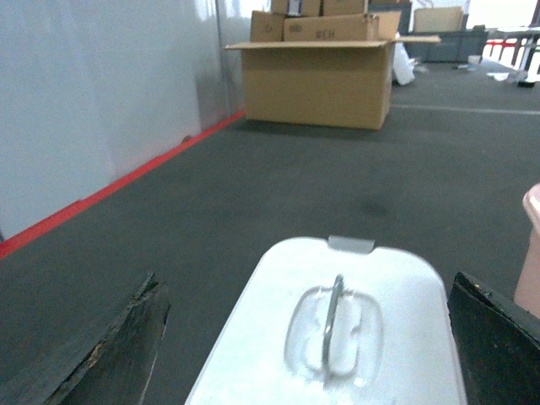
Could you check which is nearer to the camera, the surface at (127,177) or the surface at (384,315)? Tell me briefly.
The surface at (384,315) is nearer the lens.
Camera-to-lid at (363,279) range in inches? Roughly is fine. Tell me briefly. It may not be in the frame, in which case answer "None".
The camera is 17 inches from the lid at (363,279).
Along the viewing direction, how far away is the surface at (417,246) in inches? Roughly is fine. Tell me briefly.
Estimated at 20 inches.
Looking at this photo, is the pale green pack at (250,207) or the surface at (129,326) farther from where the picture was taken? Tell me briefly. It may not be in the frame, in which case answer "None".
None
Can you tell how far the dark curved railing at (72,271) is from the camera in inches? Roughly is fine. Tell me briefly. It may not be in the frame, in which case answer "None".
None
